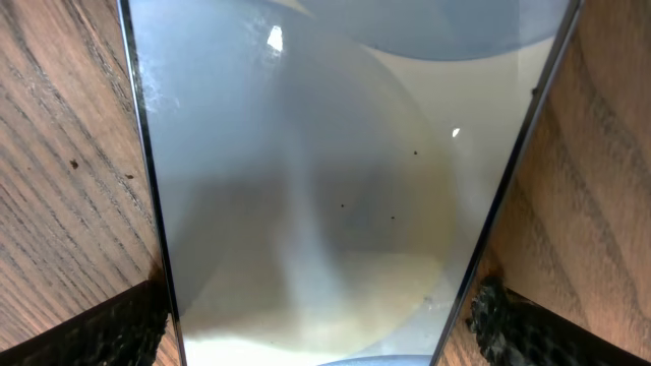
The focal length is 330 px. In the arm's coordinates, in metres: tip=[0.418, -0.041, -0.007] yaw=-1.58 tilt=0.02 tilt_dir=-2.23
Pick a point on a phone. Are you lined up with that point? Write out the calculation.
Phone: pixel (338, 112)
Going straight down, the gripper lands at: (323, 300)
Error right in the image ≈ 0.002 m
Error up in the image ≈ 0.055 m
Image right, in the arm's axes = (cos(yaw), sin(yaw)) = (cos(-1.58), sin(-1.58)) = (-0.009, -1.000)
Image up, in the arm's axes = (-sin(yaw), cos(yaw)) = (1.000, -0.009)
Move = error right · image right + error up · image up = 0.002 · (-0.009, -1.000) + 0.055 · (1.000, -0.009) = (0.055, -0.002) m
Goal = tip + move = (0.418, -0.041) + (0.055, -0.002) = (0.473, -0.043) m
Distance to move = √(0.055² + (-0.002)²) = 0.055 m
Lined up (within 0.02 m)? 0.055 ≥ 0.02, so no
